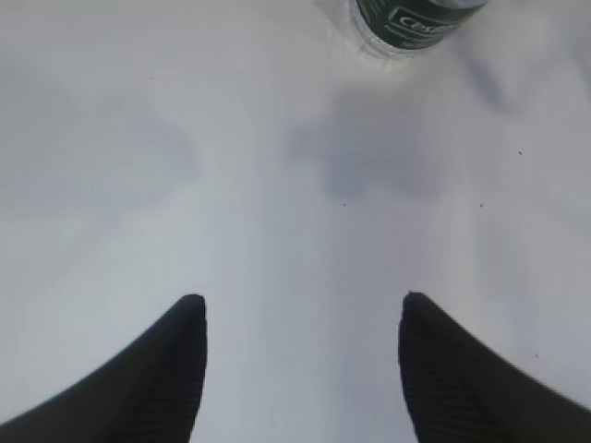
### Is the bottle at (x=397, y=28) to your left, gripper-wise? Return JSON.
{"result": false}

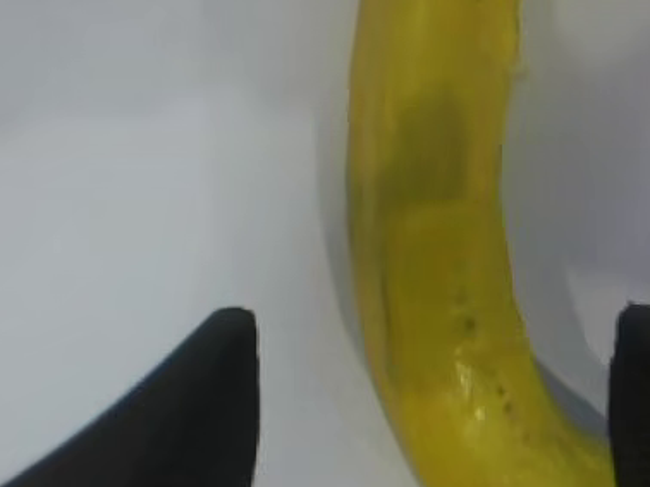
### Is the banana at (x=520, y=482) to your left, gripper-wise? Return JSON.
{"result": false}

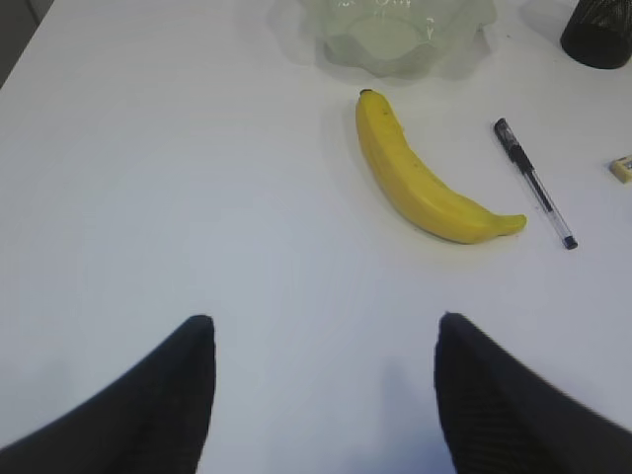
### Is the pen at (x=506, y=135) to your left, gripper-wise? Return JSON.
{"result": false}

